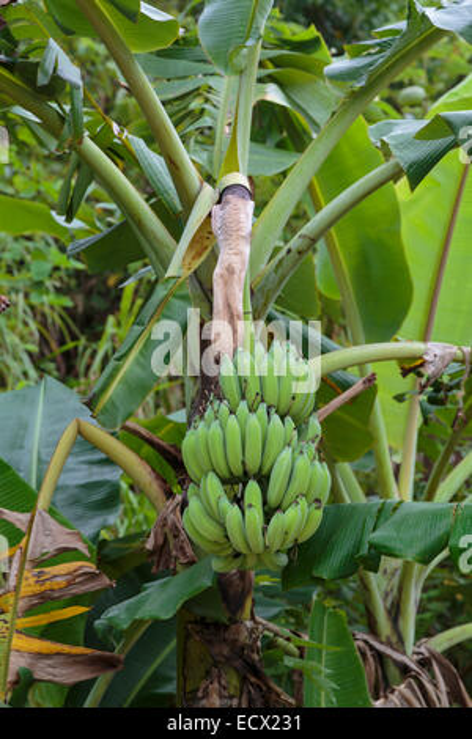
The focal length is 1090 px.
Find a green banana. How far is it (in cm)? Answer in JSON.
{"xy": [282, 379], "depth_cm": 200.0}
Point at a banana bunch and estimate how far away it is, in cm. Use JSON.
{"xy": [255, 463], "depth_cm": 195.3}
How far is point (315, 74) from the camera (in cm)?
294.1
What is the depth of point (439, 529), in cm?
211.4
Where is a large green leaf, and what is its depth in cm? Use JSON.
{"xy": [367, 239], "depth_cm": 287.1}
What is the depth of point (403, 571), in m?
2.673
